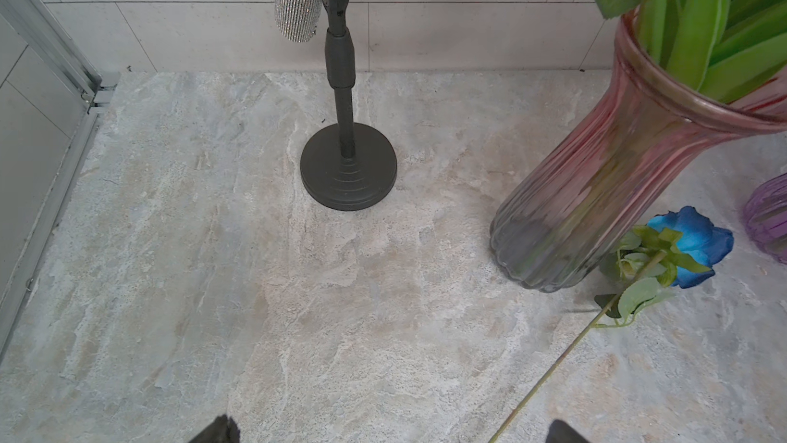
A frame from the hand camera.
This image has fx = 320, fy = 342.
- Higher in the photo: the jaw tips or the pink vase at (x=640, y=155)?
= the pink vase at (x=640, y=155)
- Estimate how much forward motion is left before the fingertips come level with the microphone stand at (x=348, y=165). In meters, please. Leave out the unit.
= 0.305
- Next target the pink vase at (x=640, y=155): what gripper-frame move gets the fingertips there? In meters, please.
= 0.151 to the right, 0.046 up, 0.134 forward
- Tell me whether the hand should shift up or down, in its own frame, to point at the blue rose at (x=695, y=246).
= down
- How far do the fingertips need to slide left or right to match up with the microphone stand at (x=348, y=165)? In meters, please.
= 0.049 to the left
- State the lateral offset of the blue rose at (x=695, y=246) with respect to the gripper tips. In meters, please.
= 0.286 to the right
